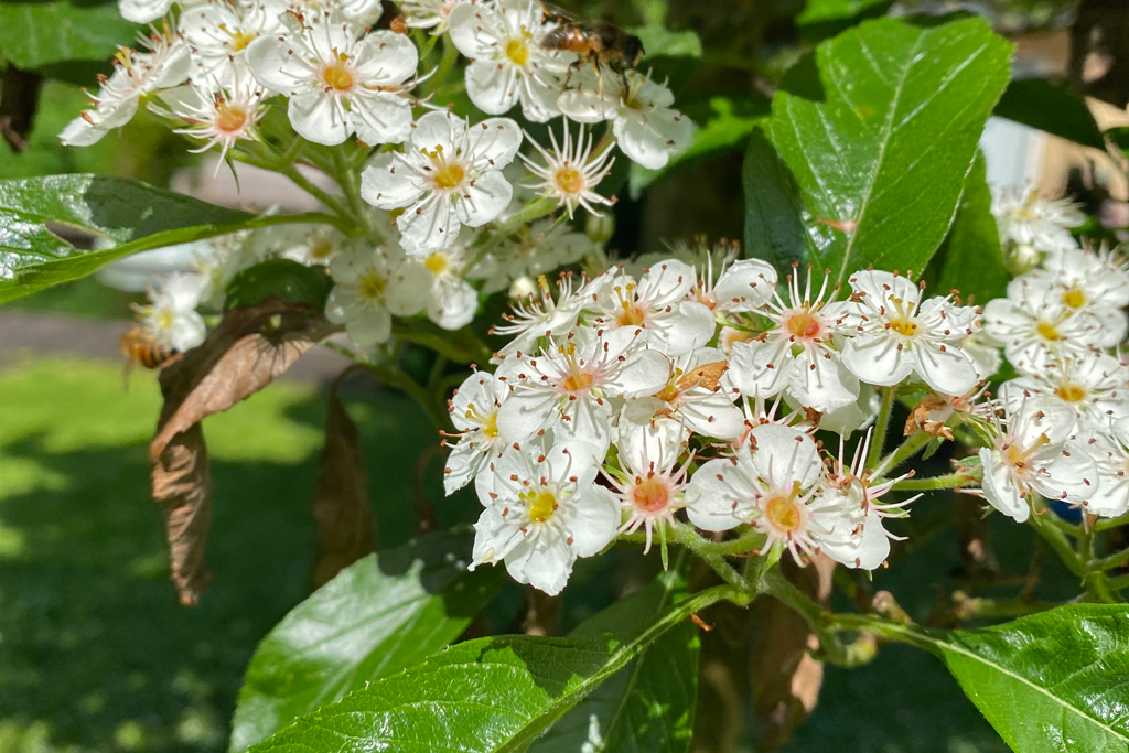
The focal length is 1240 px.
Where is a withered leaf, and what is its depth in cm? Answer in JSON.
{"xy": [341, 499], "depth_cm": 21.8}
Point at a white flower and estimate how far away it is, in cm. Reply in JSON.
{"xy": [337, 79], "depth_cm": 16.3}
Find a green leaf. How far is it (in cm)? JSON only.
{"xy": [889, 138], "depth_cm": 18.6}
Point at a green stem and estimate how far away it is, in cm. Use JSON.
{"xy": [936, 482], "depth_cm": 14.9}
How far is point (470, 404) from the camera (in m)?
0.156
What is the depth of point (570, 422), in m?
0.146
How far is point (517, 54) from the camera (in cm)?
17.1
